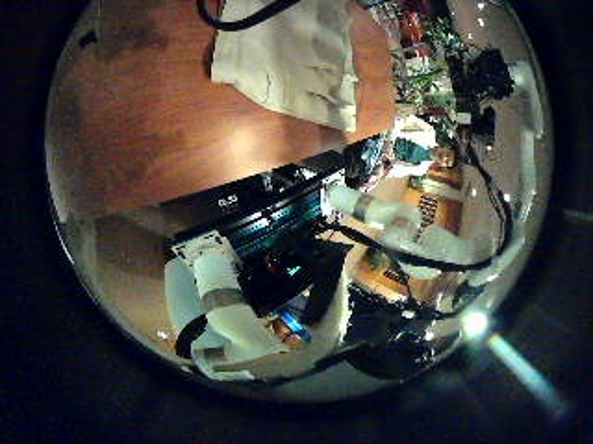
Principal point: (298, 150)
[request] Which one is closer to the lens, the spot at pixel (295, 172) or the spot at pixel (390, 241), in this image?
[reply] The spot at pixel (390, 241).
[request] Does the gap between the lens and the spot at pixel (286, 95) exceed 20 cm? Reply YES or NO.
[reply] YES.
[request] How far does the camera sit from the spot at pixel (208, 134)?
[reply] It's about 20.4 cm away.
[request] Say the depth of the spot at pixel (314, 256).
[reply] The camera is 33.0 cm from the spot at pixel (314, 256).
